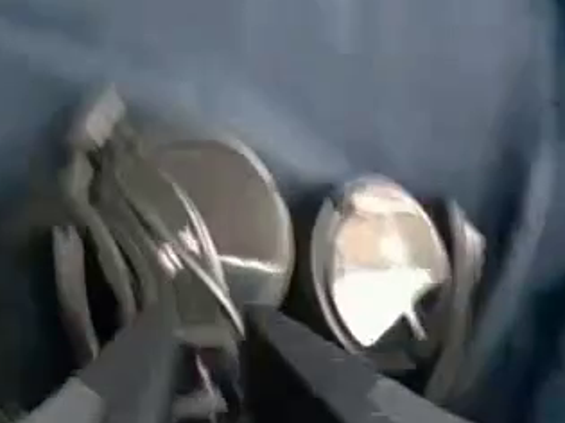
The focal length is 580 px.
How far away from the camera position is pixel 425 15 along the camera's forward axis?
0.282 metres

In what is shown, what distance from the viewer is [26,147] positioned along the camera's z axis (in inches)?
6.74

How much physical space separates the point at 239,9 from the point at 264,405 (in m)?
0.168

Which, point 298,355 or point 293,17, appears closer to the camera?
point 298,355

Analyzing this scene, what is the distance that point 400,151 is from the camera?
10.22 inches

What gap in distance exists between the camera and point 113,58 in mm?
192

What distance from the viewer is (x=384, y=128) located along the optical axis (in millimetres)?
257

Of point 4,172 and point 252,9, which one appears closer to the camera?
point 4,172

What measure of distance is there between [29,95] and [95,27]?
0.112 ft

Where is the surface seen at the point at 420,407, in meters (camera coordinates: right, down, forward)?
(0.015, 0.023, 0.070)

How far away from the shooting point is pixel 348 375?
0.077 metres

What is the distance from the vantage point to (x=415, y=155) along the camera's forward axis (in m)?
0.264

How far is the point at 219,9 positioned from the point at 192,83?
33mm

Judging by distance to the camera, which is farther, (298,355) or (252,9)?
(252,9)

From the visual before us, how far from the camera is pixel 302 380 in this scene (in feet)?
0.255

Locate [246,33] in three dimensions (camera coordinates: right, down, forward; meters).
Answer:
(-0.014, -0.068, 0.225)

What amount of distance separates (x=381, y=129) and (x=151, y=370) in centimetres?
19.7
